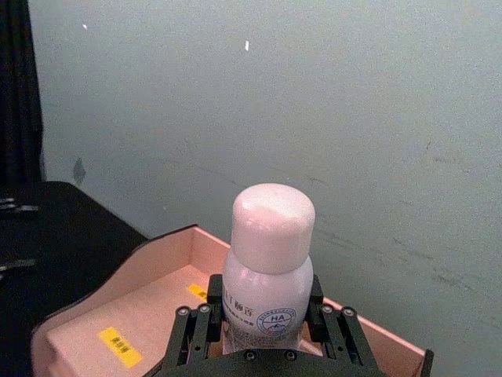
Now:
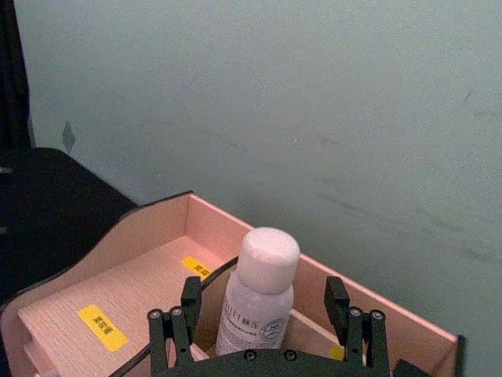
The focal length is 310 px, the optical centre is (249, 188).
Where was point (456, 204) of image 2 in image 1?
[425, 235]
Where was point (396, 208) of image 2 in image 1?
[375, 239]
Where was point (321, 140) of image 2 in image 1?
[310, 179]
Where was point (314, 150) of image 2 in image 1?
[303, 188]
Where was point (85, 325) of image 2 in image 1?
[105, 345]
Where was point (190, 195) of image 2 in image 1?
[195, 228]
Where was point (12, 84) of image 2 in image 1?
[28, 122]
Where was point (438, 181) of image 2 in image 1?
[408, 216]
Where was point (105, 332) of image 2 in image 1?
[122, 351]
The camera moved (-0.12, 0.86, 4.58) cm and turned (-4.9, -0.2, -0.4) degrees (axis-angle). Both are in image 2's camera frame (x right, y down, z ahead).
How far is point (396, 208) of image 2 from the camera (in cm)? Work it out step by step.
In image 1: (375, 239)
Lens distortion: small
Corrected for the turn = (375, 239) rotated by (4.9, 0.2, 0.4) degrees = (375, 213)
Shift in x = 375 - 396 = -21 px
Pixels from centre = 375 - 249 = 126 px
Depth = (focal length × move right - pixels from centre × move ahead) / shift = (310 × (-0.12) - 126 × 4.58) / (-21) = (-37.2 - 577.08) / (-21) = -614.28 / (-21) = 29.3 cm
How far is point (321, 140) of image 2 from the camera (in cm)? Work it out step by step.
In image 1: (310, 179)
Lens distortion: small
Corrected for the turn = (310, 179) rotated by (4.9, 0.2, 0.4) degrees = (312, 153)
Shift in y = 153 - 140 = 13 px
Pixels from centre = 153 - 188 = -35 px
Depth = (focal length × move down - pixels from centre × move ahead) / shift = (310 × 0.86 - (-35) × 4.58) / 13 = (266.6 - (-160.3)) / 13 = 426.9 / 13 = 32.8 cm
